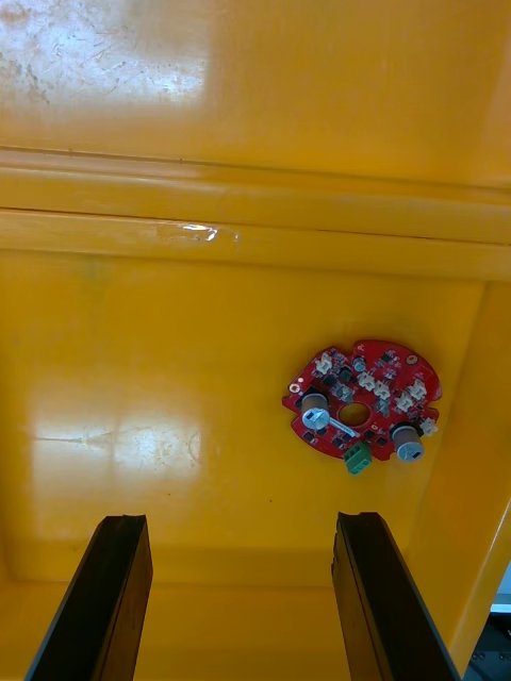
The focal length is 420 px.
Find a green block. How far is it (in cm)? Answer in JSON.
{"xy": [359, 458], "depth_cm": 26.1}
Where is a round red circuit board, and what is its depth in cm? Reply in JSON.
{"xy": [391, 384], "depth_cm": 24.4}
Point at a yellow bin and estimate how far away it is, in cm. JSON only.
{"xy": [169, 226], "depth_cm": 15.7}
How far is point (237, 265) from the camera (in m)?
0.227
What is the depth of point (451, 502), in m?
0.263
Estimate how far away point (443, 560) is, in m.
0.269
